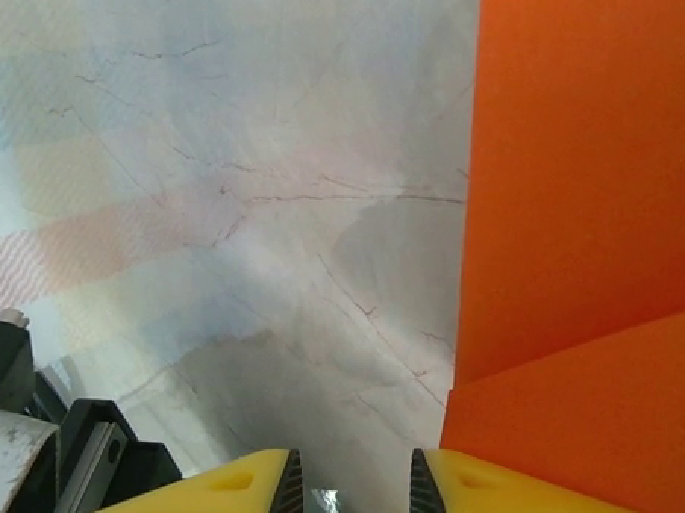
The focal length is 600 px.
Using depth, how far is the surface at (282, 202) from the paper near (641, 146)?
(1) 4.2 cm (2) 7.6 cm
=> 2
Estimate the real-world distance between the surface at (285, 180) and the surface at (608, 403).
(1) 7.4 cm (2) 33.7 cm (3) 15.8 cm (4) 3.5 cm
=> 1
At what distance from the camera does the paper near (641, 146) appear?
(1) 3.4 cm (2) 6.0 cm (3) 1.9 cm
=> 2
